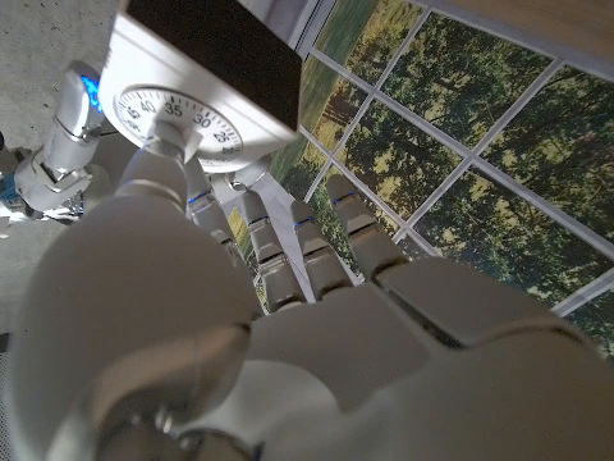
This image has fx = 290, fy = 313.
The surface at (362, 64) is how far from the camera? 56.2 cm
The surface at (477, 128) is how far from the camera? 45.7 cm
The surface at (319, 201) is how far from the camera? 62.3 cm
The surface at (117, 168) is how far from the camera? 19.9 cm
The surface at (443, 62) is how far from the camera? 48.3 cm
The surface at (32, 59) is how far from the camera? 57.6 cm
